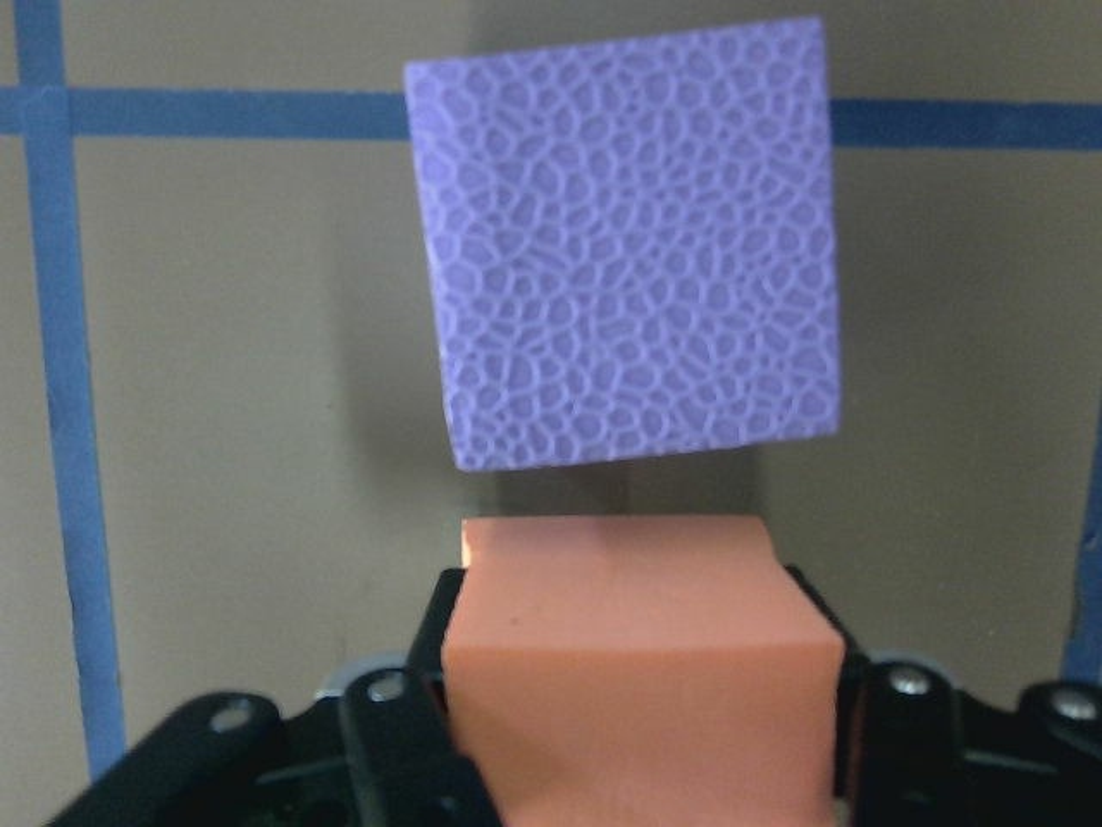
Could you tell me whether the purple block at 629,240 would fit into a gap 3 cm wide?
no
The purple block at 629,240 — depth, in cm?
11.4 cm
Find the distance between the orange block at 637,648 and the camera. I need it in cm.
11.1 cm
